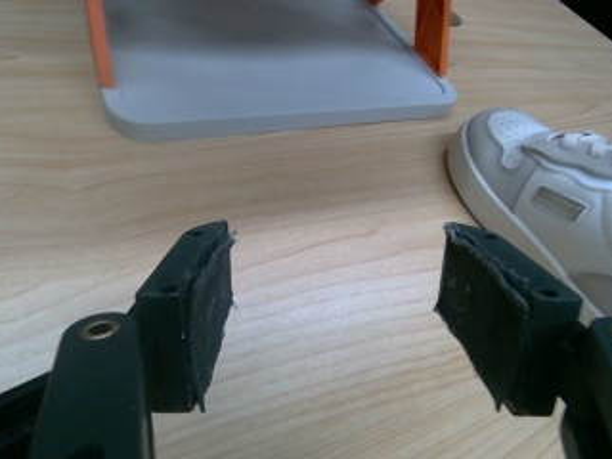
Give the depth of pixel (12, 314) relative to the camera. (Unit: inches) ~5.9 inches
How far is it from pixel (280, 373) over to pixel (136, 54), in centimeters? ~20.4 centimeters
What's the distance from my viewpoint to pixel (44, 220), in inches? ~6.9 inches
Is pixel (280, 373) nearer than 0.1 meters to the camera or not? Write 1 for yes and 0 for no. 0
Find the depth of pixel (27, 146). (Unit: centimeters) ~19.6 centimeters
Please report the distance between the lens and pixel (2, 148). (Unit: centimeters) ~19.2 centimeters
